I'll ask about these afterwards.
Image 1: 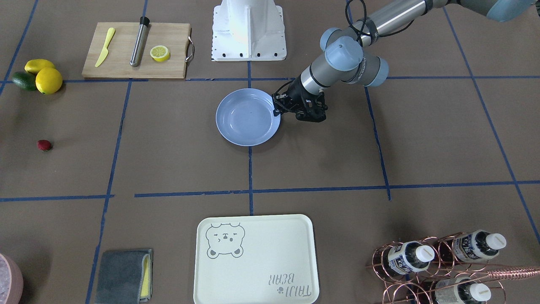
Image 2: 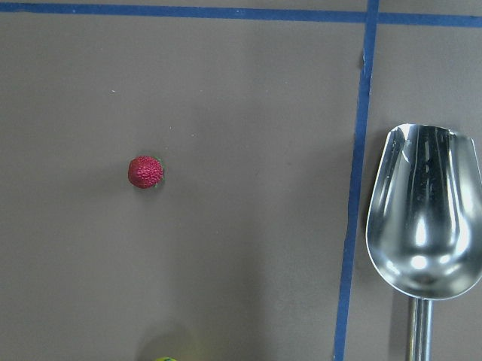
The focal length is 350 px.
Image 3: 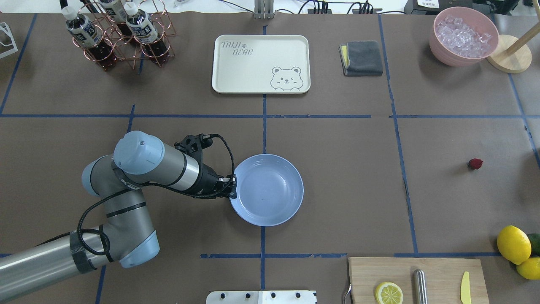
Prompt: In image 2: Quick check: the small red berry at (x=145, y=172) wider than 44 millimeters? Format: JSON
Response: {"value": false}

